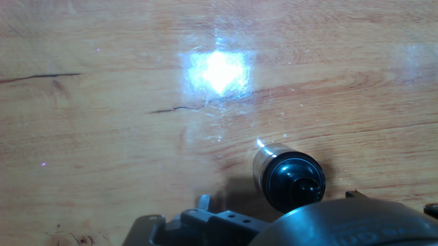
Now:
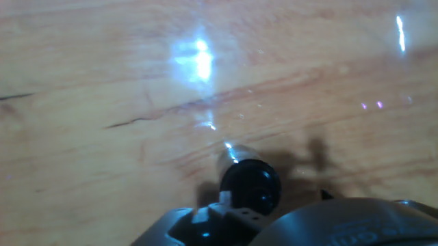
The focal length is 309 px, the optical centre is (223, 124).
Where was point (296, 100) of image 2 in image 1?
[339, 102]
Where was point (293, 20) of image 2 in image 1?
[343, 22]
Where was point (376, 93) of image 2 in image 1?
[423, 104]
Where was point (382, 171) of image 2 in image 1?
[422, 185]
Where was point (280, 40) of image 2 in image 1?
[327, 42]
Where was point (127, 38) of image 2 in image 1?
[177, 28]
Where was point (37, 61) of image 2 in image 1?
[90, 43]
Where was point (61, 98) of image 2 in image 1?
[108, 80]
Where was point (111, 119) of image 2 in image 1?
[153, 105]
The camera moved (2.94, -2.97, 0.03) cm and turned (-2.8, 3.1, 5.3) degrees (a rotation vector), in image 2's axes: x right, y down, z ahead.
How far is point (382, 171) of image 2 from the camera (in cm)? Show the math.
Match in image 1: (422, 185)
Lens distortion: small
Corrected for the turn = (422, 185) rotated by (2.8, -3.1, -5.3) degrees = (402, 151)
Disparity in x = 402 - 382 = 20 px
Pixels from centre = 402 - 223 = 179 px
Depth = (focal length × move right - pixels from centre × move ahead) / disparity = (309 × 2.94 - 179 × 0.03) / 20 = (908.46 - 5.37) / 20 = 903.09 / 20 = 45.2 cm
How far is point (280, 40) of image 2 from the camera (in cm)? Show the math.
Match in image 1: (327, 42)
Lens distortion: small
Corrected for the turn = (327, 42) rotated by (2.8, -3.1, -5.3) degrees = (301, 19)
Disparity in x = 301 - 280 = 21 px
Pixels from centre = 301 - 223 = 78 px
Depth = (focal length × move right - pixels from centre × move ahead) / disparity = (309 × 2.94 - 78 × 0.03) / 21 = (908.46 - 2.34) / 21 = 906.12 / 21 = 43.1 cm
